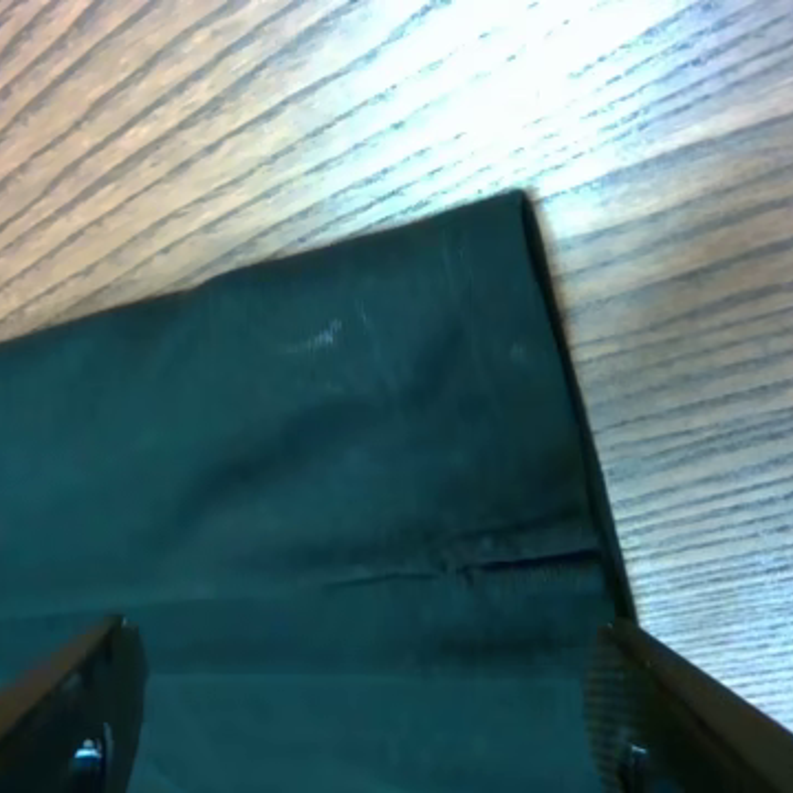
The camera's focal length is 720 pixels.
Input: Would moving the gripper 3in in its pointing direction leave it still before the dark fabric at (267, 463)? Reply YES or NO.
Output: YES
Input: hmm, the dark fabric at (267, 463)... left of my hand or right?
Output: left
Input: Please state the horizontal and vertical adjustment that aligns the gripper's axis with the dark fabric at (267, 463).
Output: left: 1.2in / down: 1.6in
